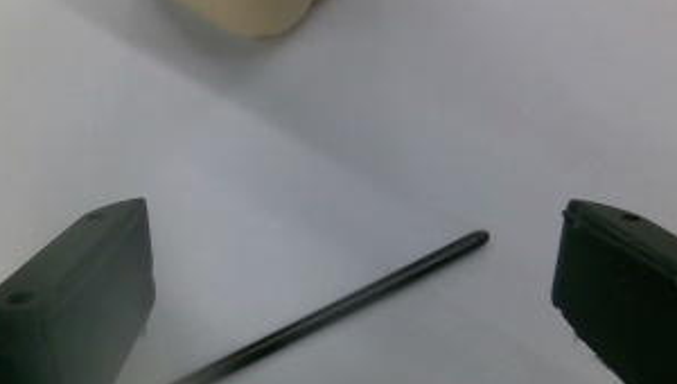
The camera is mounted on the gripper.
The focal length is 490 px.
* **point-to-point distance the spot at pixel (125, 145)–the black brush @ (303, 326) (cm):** 9.4
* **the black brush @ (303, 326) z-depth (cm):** 15.7
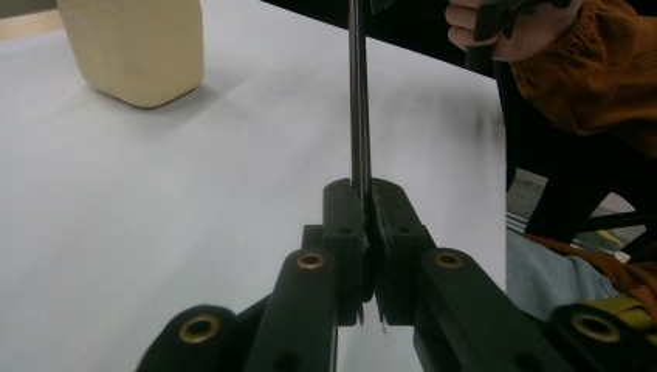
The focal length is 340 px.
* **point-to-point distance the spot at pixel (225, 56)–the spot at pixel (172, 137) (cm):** 17.0
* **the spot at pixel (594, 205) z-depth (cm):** 45.4
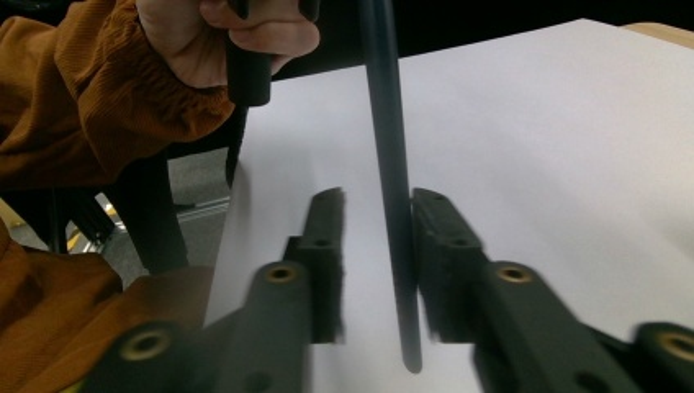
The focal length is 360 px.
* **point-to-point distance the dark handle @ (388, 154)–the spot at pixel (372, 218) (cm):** 17.9
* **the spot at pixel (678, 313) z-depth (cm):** 17.3
